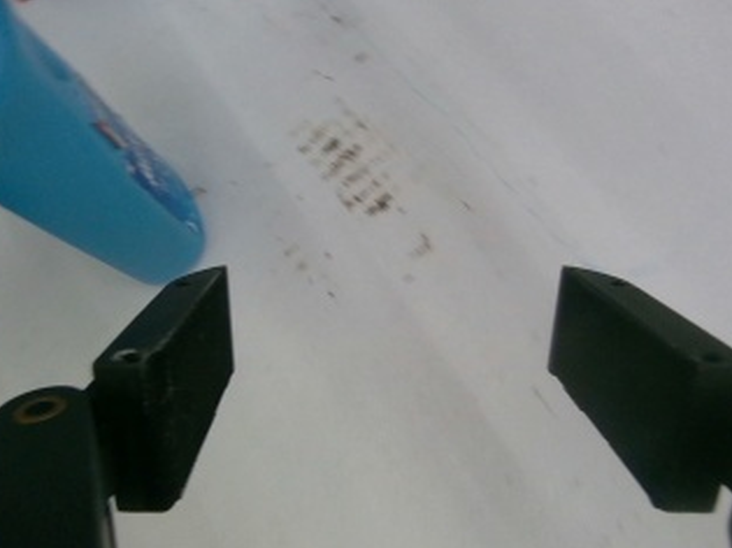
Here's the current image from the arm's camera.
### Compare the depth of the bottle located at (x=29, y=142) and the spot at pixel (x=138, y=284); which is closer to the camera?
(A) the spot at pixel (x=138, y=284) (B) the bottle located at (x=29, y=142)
(B)

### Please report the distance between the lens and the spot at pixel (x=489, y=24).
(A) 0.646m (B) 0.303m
(B)

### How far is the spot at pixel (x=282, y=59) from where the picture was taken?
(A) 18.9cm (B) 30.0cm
(B)

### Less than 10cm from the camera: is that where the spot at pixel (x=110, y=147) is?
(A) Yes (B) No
(B)

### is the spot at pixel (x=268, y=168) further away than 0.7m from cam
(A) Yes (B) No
(B)

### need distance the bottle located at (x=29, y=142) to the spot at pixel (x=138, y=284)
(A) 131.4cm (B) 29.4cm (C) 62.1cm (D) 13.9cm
(D)

